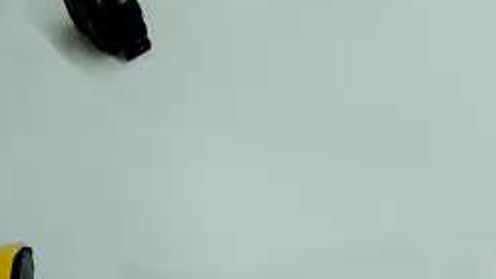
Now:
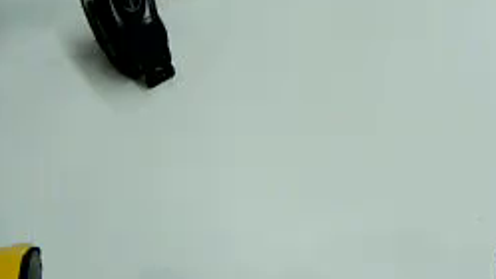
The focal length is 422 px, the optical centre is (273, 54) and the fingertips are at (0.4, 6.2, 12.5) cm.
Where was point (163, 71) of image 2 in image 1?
[141, 44]
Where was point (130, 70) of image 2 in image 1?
[109, 46]
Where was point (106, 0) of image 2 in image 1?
out of view
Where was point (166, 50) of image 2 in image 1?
[142, 25]
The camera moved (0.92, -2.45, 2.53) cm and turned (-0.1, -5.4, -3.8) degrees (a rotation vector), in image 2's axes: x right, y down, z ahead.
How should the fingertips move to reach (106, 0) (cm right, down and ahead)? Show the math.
Same point in image 1: out of view, so can't triangulate
Estimated depth ≈ 27.9 cm
Right of the camera ≈ -11.8 cm
Down from the camera ≈ -3.7 cm
Offset = (right, down, depth) - fingertips = (-11.8, -3.7, 27.9) - (0.4, 6.2, 12.5) = (-12.2, -9.9, 15.4) cm
Between the fingers? no
